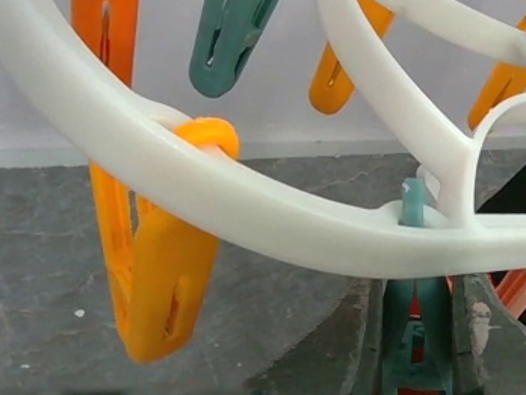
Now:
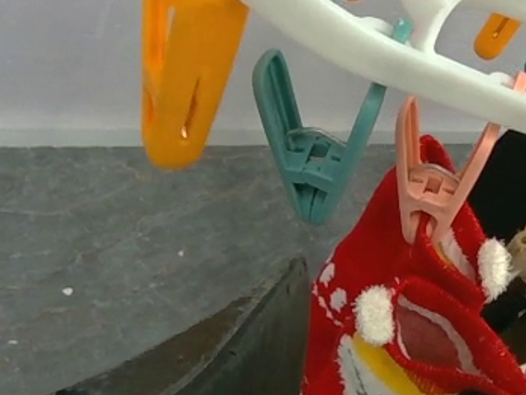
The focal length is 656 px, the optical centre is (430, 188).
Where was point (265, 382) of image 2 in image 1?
on the gripper
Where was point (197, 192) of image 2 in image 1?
hidden
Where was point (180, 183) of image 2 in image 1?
hidden
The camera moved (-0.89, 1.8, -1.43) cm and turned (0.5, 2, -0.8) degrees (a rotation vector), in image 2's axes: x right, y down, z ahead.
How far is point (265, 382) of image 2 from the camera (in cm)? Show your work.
Same point in image 1: it moves with the camera, so can't triangulate
Depth by eye ~ 10.5 cm
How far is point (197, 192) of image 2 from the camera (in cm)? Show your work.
Same point in image 1: hidden, so can't triangulate
Depth by eye ~ 64.3 cm
